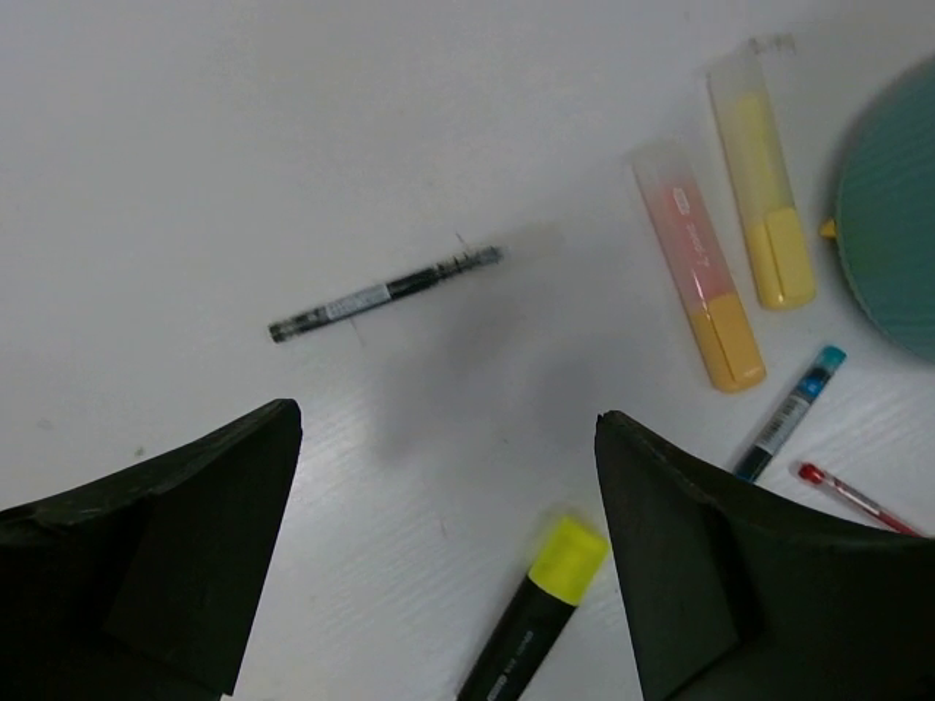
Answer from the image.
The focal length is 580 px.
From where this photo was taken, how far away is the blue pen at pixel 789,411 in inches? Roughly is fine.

11 in.

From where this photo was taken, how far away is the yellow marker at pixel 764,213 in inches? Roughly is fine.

10 in.

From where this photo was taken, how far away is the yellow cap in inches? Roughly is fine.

10 in.

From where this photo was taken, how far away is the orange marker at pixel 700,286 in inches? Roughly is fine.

10 in.

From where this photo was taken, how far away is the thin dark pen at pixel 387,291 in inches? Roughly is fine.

10 in.

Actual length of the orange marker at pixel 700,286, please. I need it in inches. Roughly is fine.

around 5 in

